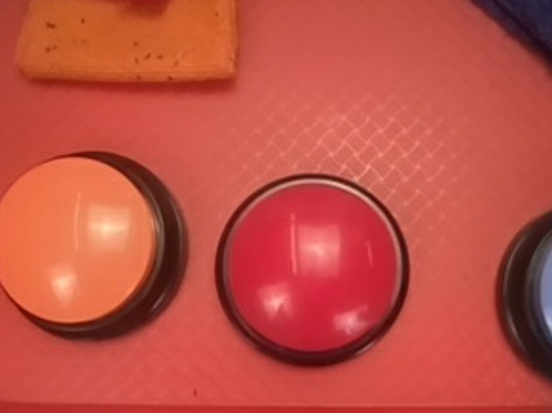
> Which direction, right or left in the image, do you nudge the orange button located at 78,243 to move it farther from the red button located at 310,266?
left
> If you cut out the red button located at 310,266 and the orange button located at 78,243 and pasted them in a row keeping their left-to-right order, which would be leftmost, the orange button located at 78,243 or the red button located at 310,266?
the orange button
